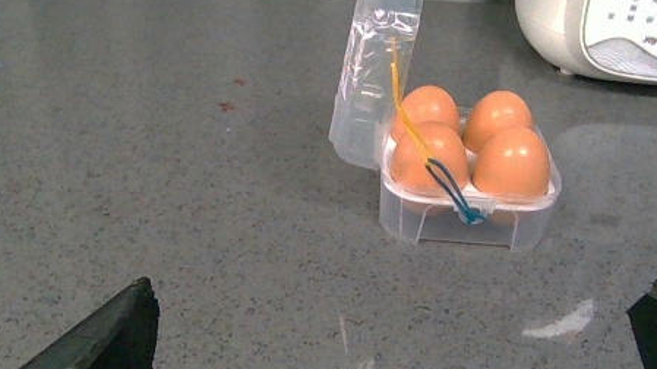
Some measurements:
how far is the hand from the box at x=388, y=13 at the finger tips 0.221 m
Ignoring left-right and up-down, how far ahead of the fingers along the gripper's axis is the egg at x=501, y=109? 0.242 m
what's the side-to-side gap from the fingers to the egg at x=501, y=109 0.085 m to the right
